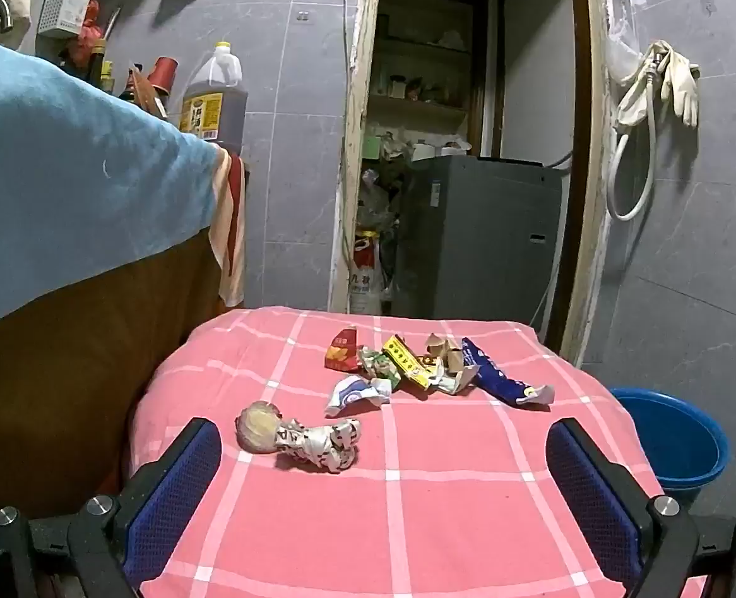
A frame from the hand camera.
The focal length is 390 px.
camera to the crushed white-and-blue scrap near (x=356, y=393) distance pls
I need it in inches. No need to be exact. Answer: 13
At what distance from the camera does the pink checked cloth near (x=440, y=549) appear (inches)? No need to be exact. Answer: 8
depth of the spot at (x=411, y=435)
I need it in inches. No need to be exact. Answer: 12
Check whether the red packet near (x=343, y=348) lies at a greater depth than the spot at (x=663, y=340). Answer: no
Would the spot at (x=140, y=206) be more than 7.1 inches from the camera in this shot? Answer: yes
For the log: distance between the red packet near (x=343, y=348) and the crushed white-and-blue scrap near (x=356, y=393) (inches)? No need to be exact. Answer: 4
Which has the larger distance to the camera, the spot at (x=504, y=242) or the spot at (x=253, y=393)? Answer: spot at (x=504, y=242)
The spot at (x=221, y=422): less than 20 inches from camera? Answer: yes
